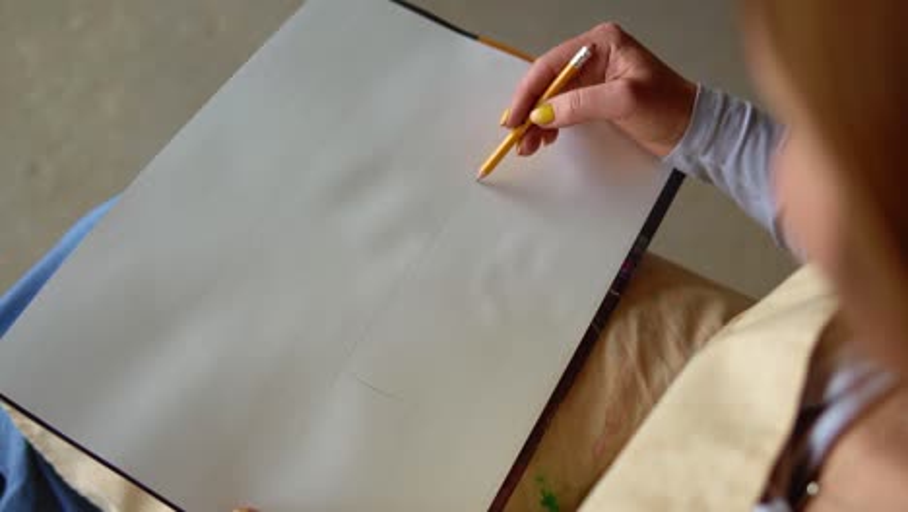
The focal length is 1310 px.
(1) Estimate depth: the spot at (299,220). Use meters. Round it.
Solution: 0.90 meters
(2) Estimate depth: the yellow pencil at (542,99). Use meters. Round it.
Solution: 0.93 meters
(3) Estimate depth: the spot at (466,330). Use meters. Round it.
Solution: 0.87 meters
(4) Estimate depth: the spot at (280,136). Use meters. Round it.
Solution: 0.93 meters
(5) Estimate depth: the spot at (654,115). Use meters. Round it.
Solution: 0.92 meters
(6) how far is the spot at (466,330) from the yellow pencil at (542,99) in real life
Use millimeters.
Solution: 179 millimeters
